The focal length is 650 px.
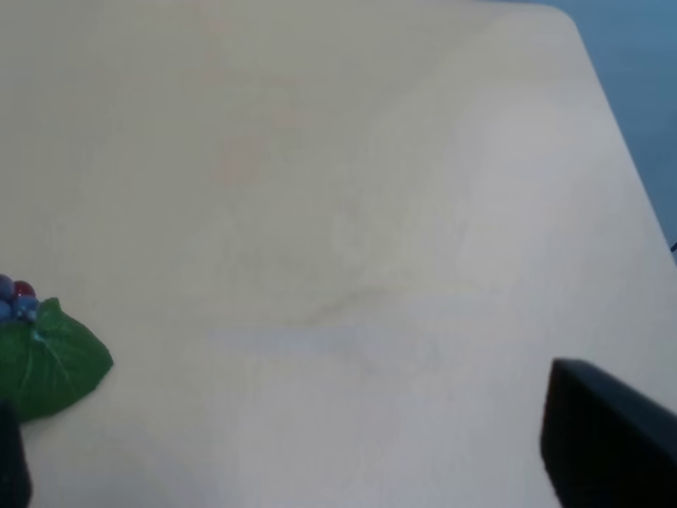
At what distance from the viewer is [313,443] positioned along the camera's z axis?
1.211ft

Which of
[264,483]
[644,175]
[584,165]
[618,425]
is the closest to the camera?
[618,425]

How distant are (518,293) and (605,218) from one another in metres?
0.10

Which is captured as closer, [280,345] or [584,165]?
[280,345]

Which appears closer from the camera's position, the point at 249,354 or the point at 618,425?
the point at 618,425

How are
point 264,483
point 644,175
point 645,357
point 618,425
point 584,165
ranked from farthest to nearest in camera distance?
point 644,175
point 584,165
point 645,357
point 264,483
point 618,425

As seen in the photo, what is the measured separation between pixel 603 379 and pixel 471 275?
0.33 m

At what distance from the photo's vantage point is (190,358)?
1.289 ft

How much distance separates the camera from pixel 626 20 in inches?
26.97

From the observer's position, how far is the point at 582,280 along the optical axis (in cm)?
44.5

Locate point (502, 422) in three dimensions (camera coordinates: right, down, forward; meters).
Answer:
(0.093, 0.091, 0.384)

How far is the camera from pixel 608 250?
46.1 cm

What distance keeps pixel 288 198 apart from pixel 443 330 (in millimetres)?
147

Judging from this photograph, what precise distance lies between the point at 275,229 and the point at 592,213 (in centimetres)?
23.2

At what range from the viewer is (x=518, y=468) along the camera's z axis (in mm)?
370

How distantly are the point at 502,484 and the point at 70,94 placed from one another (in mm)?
419

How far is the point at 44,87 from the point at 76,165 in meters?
0.09

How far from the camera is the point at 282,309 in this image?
416mm

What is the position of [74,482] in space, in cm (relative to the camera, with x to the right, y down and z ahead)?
(-14.4, 11.4, 34.9)

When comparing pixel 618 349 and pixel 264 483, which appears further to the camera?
pixel 618 349

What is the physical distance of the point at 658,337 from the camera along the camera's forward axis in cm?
42.4

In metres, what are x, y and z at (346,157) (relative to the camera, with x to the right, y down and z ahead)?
(0.002, -0.084, 0.492)

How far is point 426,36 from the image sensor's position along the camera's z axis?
579 mm
